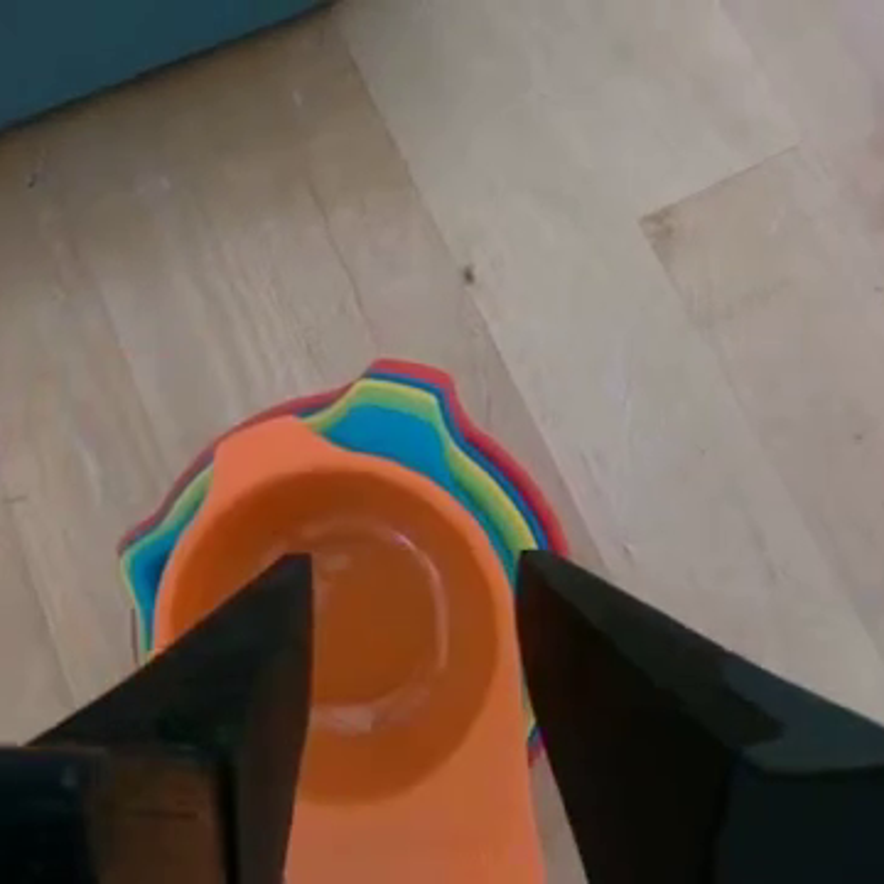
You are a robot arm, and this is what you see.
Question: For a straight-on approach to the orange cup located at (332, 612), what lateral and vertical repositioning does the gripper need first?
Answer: Left 0.4 in / down 0.8 in

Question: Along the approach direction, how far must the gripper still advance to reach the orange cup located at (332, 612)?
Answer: Approx. 1.0 in

